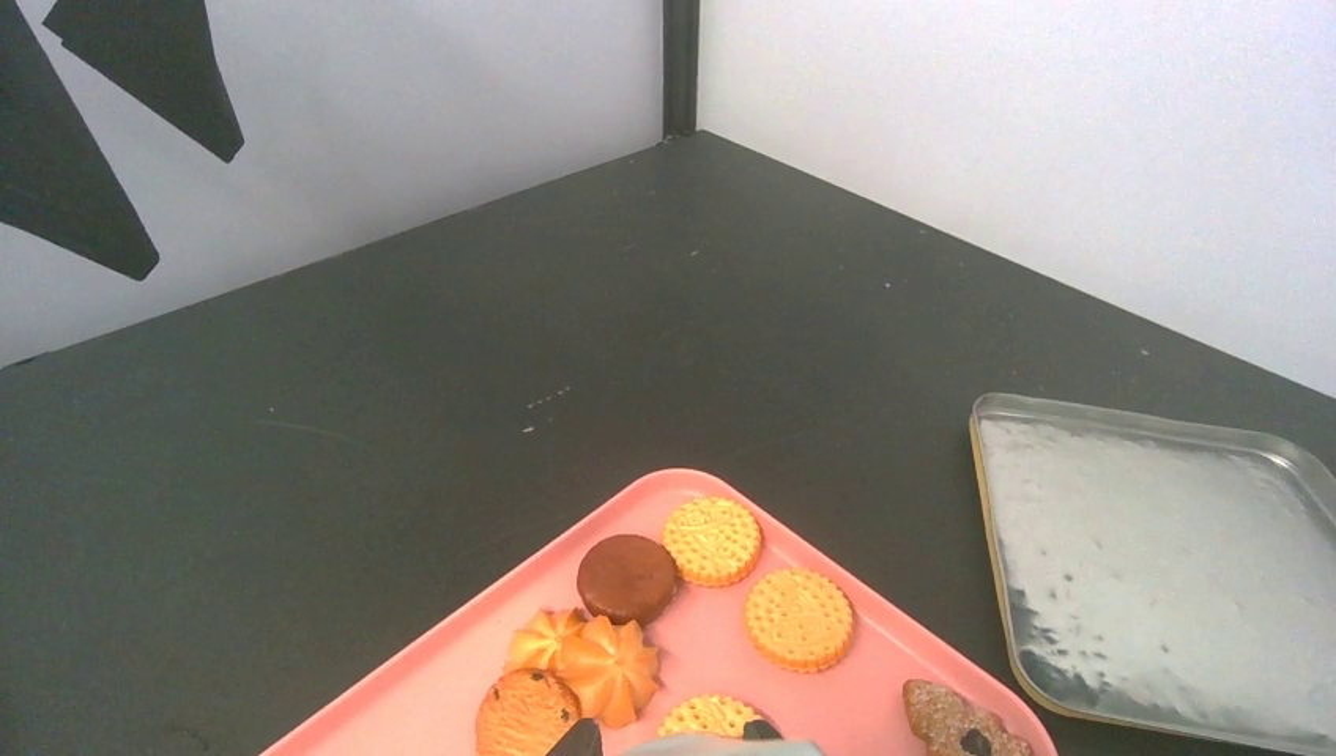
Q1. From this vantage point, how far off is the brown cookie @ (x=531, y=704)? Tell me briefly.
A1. Somewhere near 10.3 in.

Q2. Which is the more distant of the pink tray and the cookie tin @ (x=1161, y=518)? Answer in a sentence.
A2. My answer is the cookie tin.

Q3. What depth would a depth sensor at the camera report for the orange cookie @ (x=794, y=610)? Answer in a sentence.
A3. I'd estimate 11.8 in.

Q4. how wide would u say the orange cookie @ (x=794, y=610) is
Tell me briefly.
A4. Approximately 1.8 in.

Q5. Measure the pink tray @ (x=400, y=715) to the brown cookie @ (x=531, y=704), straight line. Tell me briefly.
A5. 2.3 in

